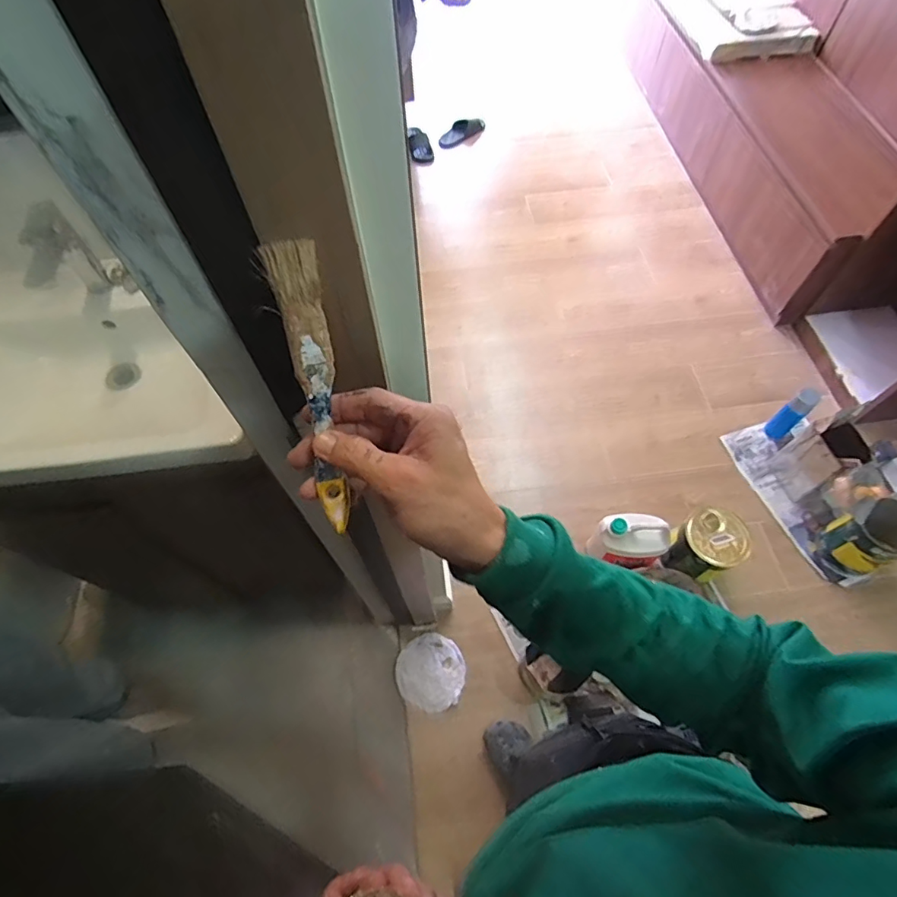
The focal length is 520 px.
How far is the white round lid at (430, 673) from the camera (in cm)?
140.5
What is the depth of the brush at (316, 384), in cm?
31.8
